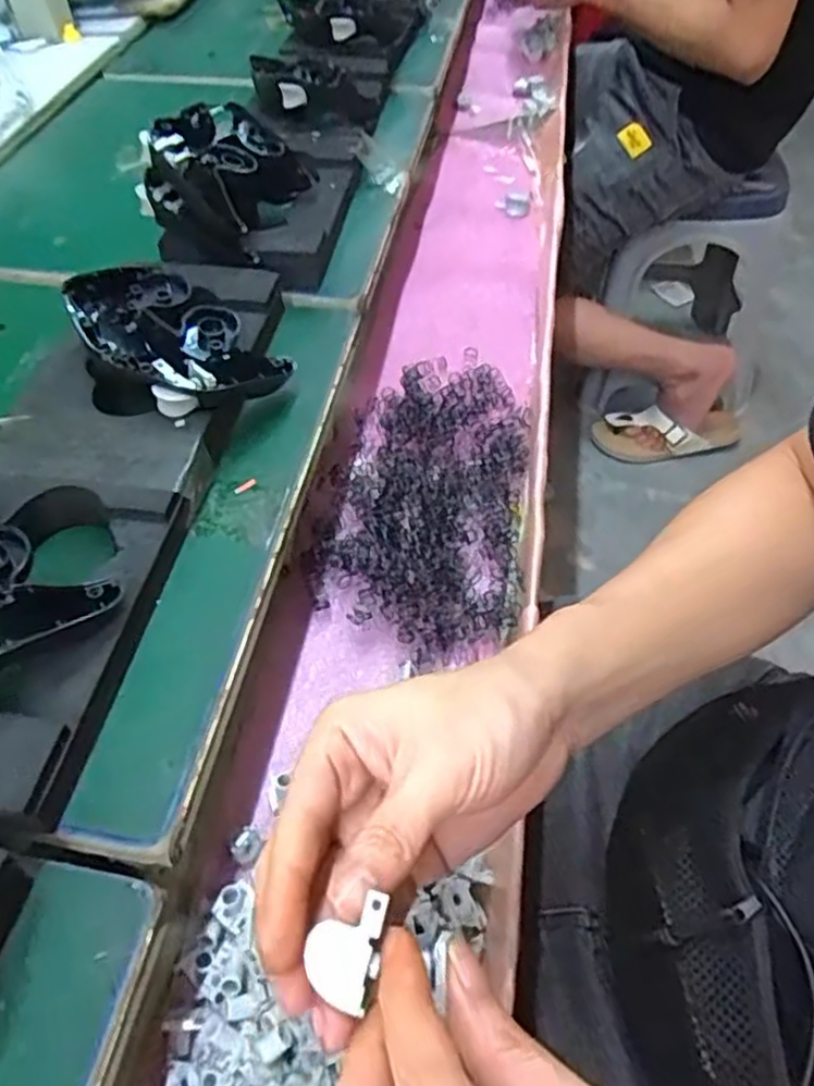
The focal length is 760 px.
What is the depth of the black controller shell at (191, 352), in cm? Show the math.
Endpoints: (71, 276), (267, 396)
True size ≈ 14.7 cm
Size in the image = √((267 - 71)² + (396 - 276)²) = 230 px
Distance from the camera = focal length × true size / size in the image = 760 × 14.7 / 230 = 48.6 cm
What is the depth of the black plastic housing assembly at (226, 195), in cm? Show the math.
Endpoints: (153, 122), (272, 220)
True size ≈ 12.0 cm
Size in the image = √((272 - 153)² + (220 - 122)²) = 154 px
Distance from the camera = focal length × true size / size in the image = 760 × 12.0 / 154 = 59.2 cm
